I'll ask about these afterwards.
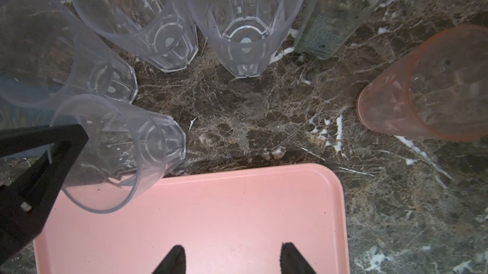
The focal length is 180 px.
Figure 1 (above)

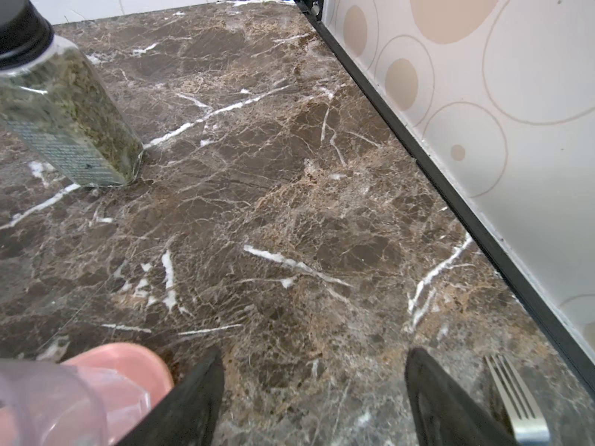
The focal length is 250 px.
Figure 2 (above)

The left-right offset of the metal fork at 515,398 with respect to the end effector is five inches to the right.
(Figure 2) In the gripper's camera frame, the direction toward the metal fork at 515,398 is down.
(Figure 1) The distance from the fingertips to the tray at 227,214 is five inches.
